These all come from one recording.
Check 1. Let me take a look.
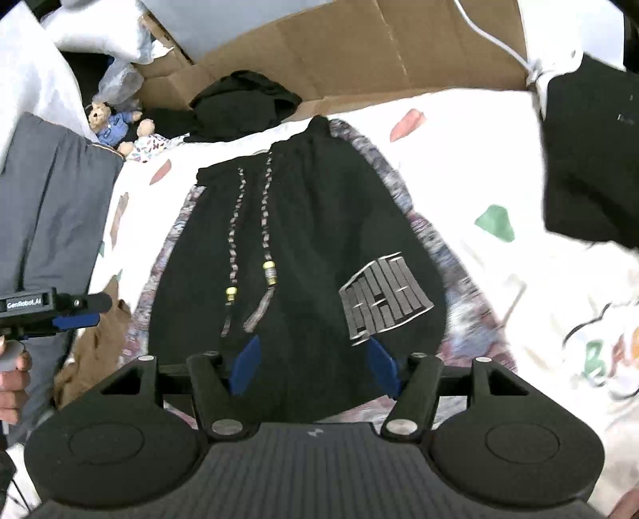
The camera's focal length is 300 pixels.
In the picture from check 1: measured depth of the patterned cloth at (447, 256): 11.3 inches
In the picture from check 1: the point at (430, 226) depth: 12.2 inches
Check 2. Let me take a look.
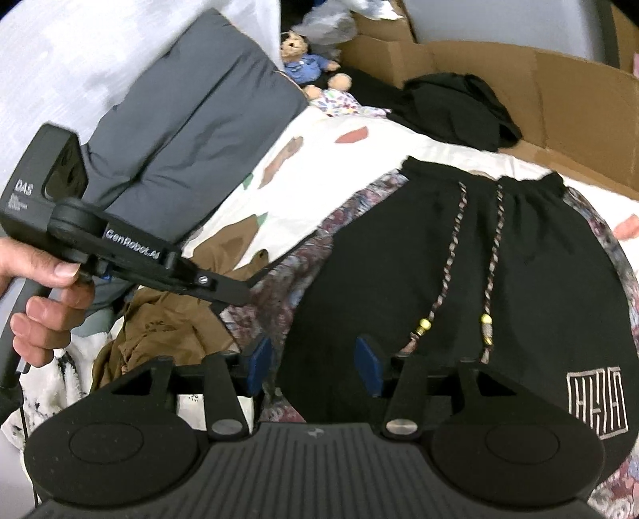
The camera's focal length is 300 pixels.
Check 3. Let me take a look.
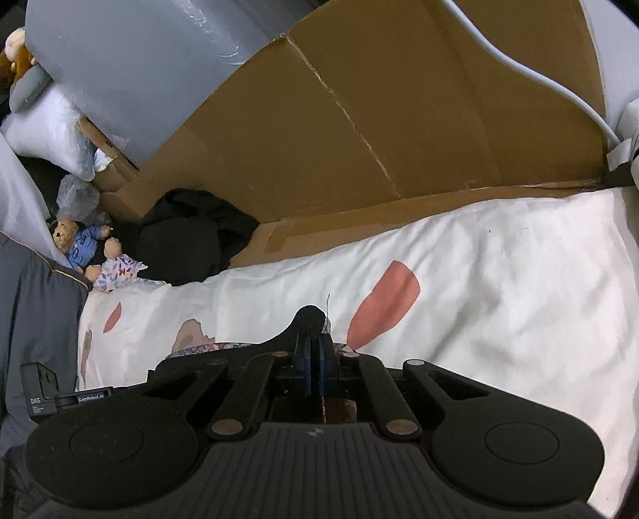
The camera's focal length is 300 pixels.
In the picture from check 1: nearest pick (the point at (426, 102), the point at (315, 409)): the point at (315, 409)
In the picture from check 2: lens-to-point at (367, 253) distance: 17.0 inches
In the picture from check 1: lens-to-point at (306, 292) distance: 13.4 inches
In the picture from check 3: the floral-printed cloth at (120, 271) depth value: 27.2 inches
